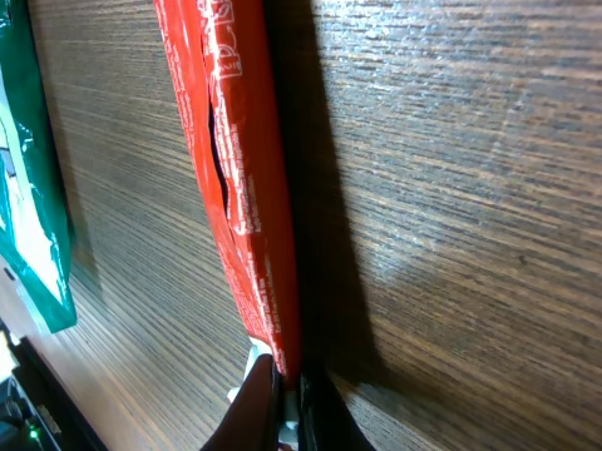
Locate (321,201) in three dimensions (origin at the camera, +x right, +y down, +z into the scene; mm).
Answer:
(4, -5, 82)

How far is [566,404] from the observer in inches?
2.46

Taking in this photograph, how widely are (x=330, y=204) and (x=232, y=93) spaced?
2.8 cm

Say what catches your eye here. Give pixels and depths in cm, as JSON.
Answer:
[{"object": "red packet", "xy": [236, 176], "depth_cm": 7.3}]

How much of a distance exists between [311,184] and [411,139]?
0.079 feet

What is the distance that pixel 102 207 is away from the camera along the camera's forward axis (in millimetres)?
164

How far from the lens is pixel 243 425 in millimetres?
62

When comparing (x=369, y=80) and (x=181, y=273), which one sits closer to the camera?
(x=369, y=80)

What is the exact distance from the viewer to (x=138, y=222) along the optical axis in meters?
0.145

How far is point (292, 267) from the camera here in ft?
0.271

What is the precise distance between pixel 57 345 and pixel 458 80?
1.234 feet

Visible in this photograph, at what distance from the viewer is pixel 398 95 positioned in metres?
0.064

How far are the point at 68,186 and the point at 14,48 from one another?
2.33 inches

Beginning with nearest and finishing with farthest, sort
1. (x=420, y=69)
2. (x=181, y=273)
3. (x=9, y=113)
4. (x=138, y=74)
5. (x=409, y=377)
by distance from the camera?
(x=420, y=69)
(x=409, y=377)
(x=138, y=74)
(x=181, y=273)
(x=9, y=113)

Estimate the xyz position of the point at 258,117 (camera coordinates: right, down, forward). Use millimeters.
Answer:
(-7, -19, 72)

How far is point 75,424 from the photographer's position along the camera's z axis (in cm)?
36.9

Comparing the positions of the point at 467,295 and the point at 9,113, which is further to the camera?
the point at 9,113

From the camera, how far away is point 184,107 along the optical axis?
0.081 m
